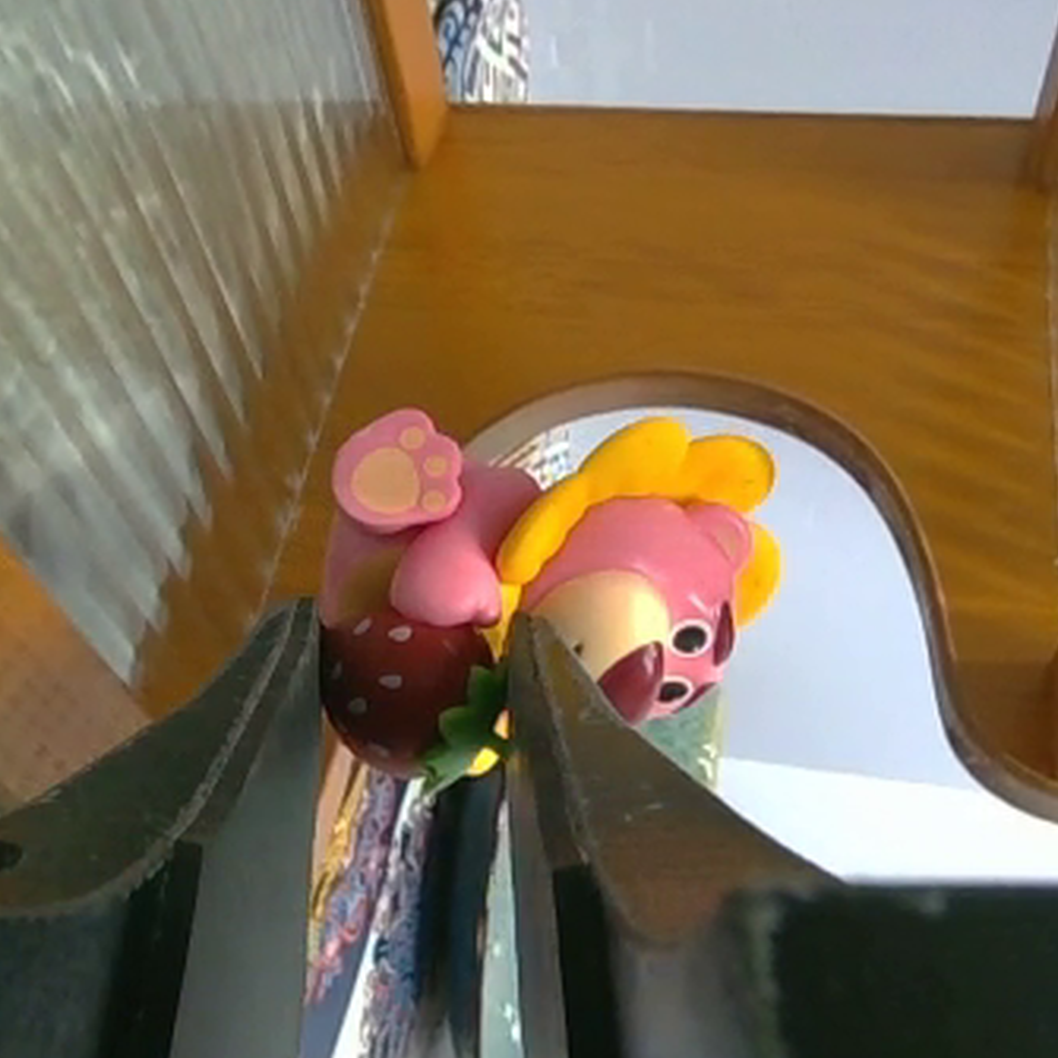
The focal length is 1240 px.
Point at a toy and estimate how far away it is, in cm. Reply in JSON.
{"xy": [642, 557], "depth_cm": 14.8}
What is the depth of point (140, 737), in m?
0.10
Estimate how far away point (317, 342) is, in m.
0.25
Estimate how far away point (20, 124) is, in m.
0.17
